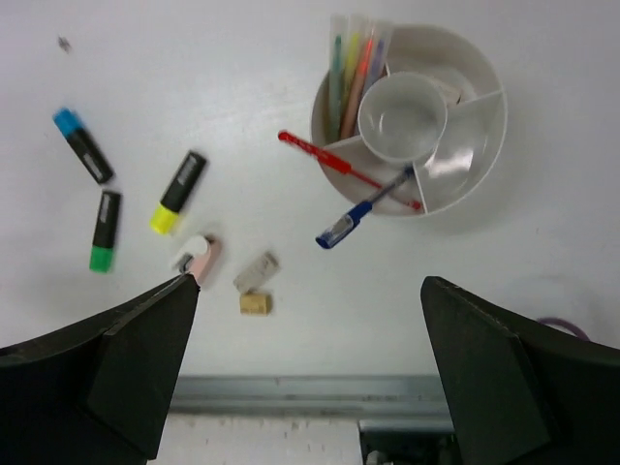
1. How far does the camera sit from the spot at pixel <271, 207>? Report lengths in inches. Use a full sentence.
The spot at pixel <271, 207> lies at roughly 16.8 inches from the camera.
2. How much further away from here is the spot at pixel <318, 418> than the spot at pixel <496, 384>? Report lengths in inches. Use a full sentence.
The spot at pixel <318, 418> is more remote from the camera than the spot at pixel <496, 384> by 13.9 inches.
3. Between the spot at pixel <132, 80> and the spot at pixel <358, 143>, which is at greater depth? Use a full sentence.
When the spot at pixel <132, 80> and the spot at pixel <358, 143> are compared by camera distance, the farther is the spot at pixel <132, 80>.
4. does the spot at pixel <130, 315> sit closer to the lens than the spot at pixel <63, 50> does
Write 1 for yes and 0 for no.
1
